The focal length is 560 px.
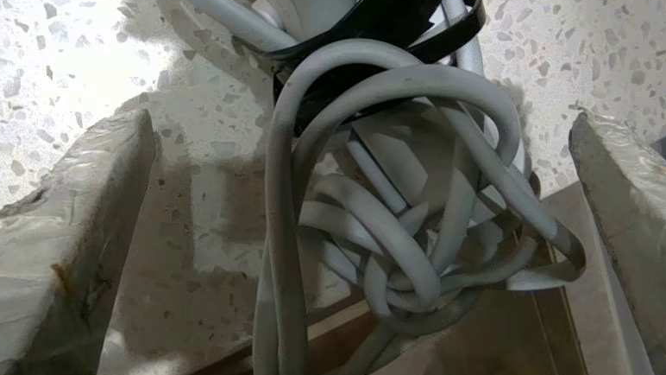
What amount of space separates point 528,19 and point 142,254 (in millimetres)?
129

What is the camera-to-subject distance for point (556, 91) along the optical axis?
173 millimetres

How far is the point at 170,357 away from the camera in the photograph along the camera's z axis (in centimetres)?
14.8

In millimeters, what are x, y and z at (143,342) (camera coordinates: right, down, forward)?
(-49, 40, 144)

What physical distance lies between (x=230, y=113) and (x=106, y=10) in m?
0.036

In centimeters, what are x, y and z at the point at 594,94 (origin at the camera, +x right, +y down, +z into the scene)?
(8.3, -3.0, 17.7)

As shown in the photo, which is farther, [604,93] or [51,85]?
[604,93]

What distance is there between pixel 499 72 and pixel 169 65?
96mm

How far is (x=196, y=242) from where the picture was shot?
0.142 metres

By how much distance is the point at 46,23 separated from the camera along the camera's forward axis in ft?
0.386

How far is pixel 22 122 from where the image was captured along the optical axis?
0.398 feet

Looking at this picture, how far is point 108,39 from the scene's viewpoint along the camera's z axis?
12.2cm

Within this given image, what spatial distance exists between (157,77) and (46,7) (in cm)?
2.7

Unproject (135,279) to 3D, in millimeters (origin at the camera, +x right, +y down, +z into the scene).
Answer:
(-51, 23, 141)

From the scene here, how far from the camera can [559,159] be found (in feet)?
0.579

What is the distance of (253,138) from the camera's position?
140mm

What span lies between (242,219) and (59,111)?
0.167 ft

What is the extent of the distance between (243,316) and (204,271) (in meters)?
0.018

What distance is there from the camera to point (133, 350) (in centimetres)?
14.4
